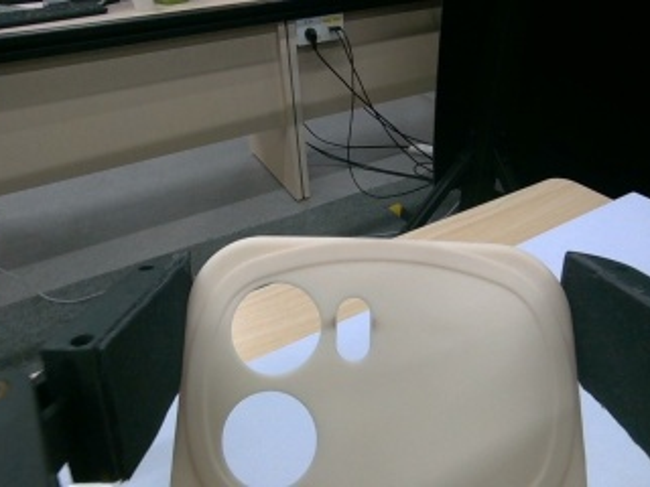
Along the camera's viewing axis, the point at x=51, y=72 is 1.245 m out.
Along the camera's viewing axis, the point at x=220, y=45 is 1.374 m out.
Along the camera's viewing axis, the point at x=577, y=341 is 0.089 m out.
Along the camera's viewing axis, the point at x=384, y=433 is 0.087 m out.
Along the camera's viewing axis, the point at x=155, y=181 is 2.033 m out.
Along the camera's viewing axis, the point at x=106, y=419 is 0.067 m out.
